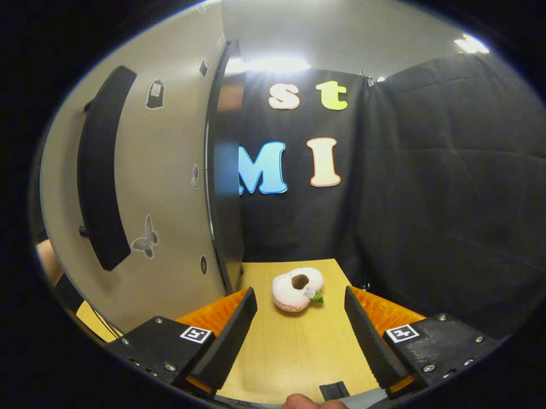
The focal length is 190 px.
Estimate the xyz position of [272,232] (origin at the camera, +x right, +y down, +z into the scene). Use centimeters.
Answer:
(-0.6, 16.1, 93.0)

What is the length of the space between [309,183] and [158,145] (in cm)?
80.5

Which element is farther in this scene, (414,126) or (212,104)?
(414,126)

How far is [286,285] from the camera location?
1.708 feet

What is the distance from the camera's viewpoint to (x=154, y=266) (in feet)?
0.551

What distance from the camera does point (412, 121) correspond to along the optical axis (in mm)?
566

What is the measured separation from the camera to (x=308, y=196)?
0.924m

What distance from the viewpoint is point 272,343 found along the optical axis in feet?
1.158

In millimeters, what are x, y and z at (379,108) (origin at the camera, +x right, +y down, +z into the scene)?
(571, -632, 761)

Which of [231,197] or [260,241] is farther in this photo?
[260,241]

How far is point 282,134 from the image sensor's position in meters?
0.898

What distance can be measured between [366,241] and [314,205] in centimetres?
36.5

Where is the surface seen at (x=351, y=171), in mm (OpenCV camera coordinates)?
(423, -210, 909)

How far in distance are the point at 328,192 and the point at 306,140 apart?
0.341m

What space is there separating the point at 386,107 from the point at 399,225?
0.719m

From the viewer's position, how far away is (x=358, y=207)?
926 millimetres

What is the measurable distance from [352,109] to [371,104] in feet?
0.413

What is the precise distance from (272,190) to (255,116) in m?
0.475

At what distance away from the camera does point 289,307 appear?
461 millimetres

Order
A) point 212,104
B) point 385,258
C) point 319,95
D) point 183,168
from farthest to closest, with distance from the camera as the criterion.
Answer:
1. point 319,95
2. point 385,258
3. point 212,104
4. point 183,168

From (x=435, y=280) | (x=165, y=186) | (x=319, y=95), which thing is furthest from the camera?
(x=319, y=95)

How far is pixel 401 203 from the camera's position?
26.45 inches

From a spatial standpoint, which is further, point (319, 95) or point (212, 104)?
point (319, 95)
